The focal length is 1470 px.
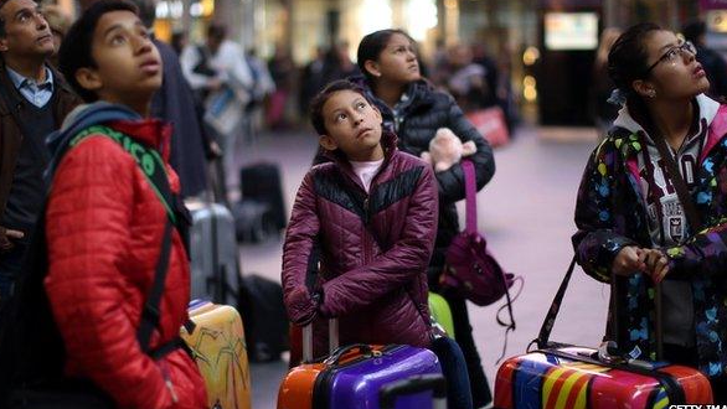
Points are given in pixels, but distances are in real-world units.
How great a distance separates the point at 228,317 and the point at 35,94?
1.21m

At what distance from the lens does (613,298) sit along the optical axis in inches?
185

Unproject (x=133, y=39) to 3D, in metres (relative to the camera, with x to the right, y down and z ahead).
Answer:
(-0.58, -0.42, 3.71)

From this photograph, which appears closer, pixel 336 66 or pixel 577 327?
pixel 577 327

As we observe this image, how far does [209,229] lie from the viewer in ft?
27.6

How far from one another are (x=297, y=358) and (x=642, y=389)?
1.43 metres

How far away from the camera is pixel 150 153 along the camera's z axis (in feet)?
12.1

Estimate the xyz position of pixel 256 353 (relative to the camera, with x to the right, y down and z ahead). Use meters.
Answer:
(-0.61, 0.85, 8.38)

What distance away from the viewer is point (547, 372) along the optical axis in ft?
15.3

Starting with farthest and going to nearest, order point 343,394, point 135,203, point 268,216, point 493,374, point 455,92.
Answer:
point 455,92, point 268,216, point 493,374, point 343,394, point 135,203

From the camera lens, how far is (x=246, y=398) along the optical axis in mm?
5049

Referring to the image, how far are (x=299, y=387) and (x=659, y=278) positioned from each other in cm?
118

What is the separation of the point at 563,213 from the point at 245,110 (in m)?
7.58

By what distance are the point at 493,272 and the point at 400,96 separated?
84 centimetres

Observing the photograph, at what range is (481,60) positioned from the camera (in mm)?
25553

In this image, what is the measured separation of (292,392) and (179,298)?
3.57 feet

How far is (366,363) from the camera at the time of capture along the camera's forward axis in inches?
183

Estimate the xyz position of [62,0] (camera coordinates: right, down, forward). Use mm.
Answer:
(-3677, -2495, 17994)

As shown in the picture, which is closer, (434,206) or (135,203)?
(135,203)

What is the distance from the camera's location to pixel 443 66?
28.6m

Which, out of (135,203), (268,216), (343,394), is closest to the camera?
(135,203)

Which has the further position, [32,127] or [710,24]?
[710,24]

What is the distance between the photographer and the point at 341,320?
16.8 ft
